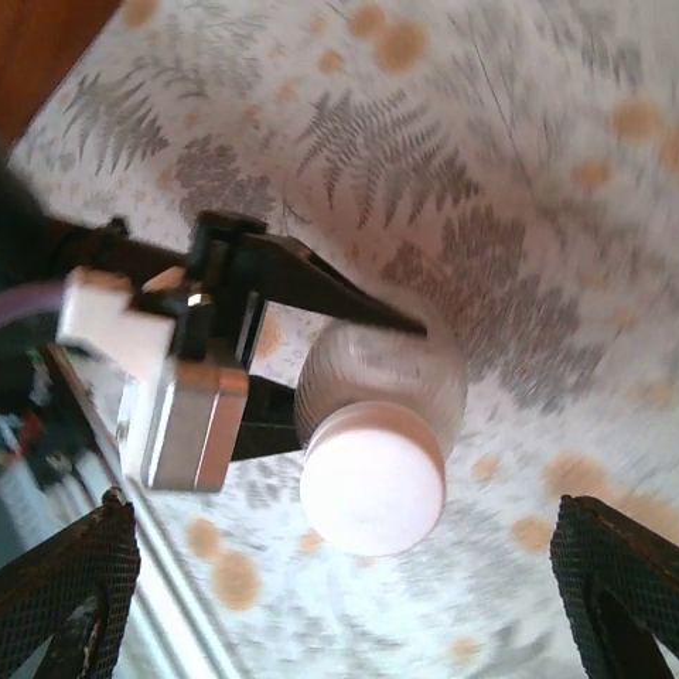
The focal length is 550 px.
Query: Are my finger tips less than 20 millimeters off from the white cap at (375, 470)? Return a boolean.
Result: false
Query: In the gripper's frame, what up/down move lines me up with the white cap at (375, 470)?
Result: 22 millimeters down
